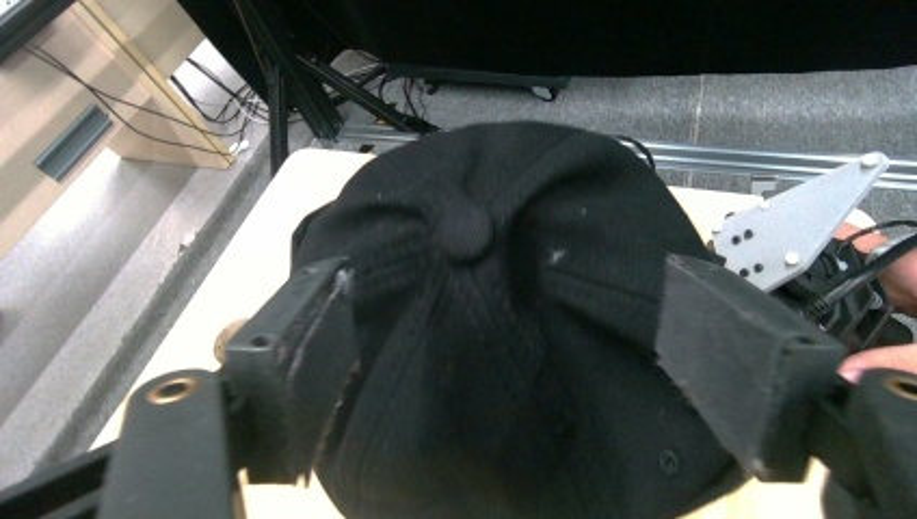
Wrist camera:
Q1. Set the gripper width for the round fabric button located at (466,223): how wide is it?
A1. 1.6 centimetres

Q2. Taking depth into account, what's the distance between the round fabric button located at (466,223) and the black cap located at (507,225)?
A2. 1.2 centimetres

